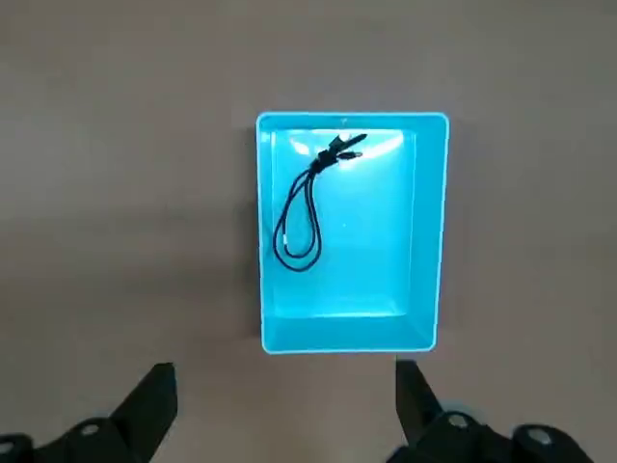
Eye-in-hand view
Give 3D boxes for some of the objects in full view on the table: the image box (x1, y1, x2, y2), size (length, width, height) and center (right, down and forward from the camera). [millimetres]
1. blue plastic tray: [256, 112, 449, 354], [323, 252, 89], [56, -1, 537] mm

